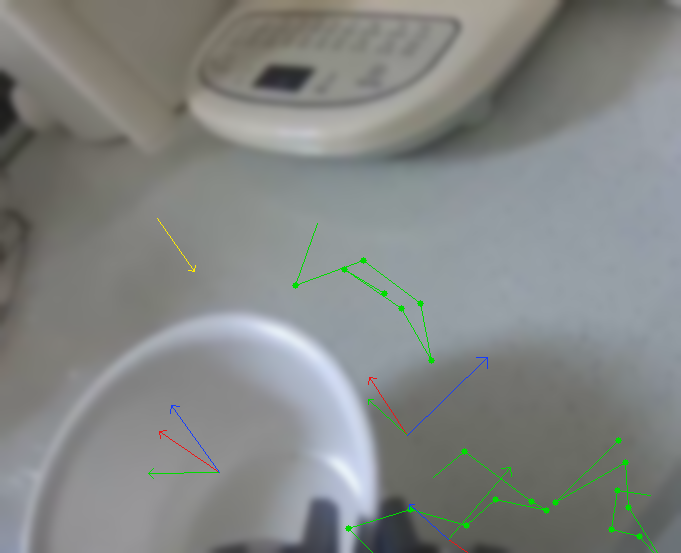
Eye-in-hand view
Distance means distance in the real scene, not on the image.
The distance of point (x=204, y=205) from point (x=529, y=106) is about 15.3 centimeters.
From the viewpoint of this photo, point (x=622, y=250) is 20.6 centimeters away.
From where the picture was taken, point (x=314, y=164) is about 30.2 centimeters away.
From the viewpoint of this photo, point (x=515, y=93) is 26.8 centimeters away.
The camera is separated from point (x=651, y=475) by 16.5 centimeters.
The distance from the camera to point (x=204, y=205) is 32.7 centimeters.
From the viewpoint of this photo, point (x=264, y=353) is 16.6 centimeters away.
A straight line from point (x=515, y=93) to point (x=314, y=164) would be 8.9 centimeters long.
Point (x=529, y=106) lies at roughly 26.0 centimeters from the camera.
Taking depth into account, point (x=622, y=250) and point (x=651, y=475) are 7.2 centimeters apart.
